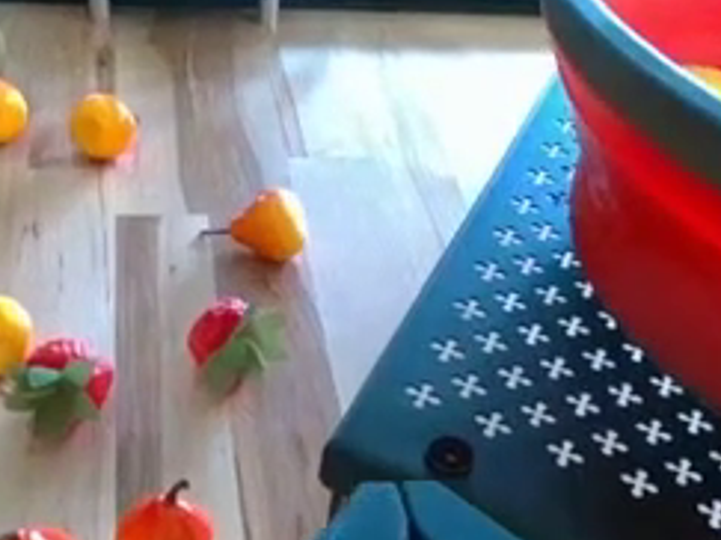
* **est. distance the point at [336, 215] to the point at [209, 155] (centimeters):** 8
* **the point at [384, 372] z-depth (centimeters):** 21
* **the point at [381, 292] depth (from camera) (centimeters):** 44
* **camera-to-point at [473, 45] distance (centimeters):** 64
